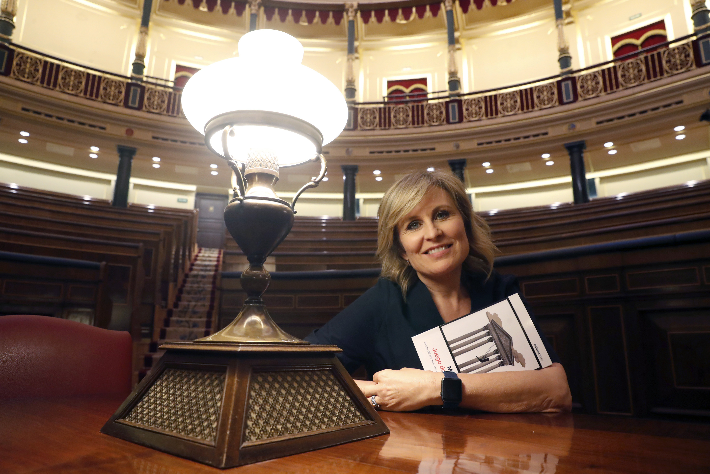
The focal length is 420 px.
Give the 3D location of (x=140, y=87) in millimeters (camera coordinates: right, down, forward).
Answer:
(-4179, -2913, 8164)

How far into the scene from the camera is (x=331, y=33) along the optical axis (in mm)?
10633

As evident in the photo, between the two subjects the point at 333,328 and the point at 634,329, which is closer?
the point at 333,328

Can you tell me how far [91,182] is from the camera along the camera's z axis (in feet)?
32.9

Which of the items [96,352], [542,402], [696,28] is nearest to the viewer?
[542,402]

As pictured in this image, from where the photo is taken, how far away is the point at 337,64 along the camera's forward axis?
10773 mm

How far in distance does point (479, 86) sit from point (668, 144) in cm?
406

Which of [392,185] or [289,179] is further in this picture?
[289,179]

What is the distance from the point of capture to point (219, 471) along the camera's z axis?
0.39 metres

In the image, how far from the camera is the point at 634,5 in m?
8.87

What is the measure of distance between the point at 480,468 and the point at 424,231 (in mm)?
688

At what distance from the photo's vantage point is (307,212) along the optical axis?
1125cm

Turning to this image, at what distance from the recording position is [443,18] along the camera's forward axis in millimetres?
10219

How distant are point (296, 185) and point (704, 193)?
26.7 feet

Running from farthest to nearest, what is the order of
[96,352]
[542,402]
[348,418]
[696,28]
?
[696,28] > [96,352] > [542,402] > [348,418]

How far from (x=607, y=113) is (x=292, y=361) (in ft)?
27.8

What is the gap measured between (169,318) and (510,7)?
10.1m

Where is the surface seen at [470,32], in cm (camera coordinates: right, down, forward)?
(283, -500, 1023)

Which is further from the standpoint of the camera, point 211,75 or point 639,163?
point 639,163

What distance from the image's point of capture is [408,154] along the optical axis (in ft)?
27.9

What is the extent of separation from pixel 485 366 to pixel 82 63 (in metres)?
11.0

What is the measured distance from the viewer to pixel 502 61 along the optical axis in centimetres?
995

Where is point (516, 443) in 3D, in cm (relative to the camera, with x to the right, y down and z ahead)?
(20, 26, 53)
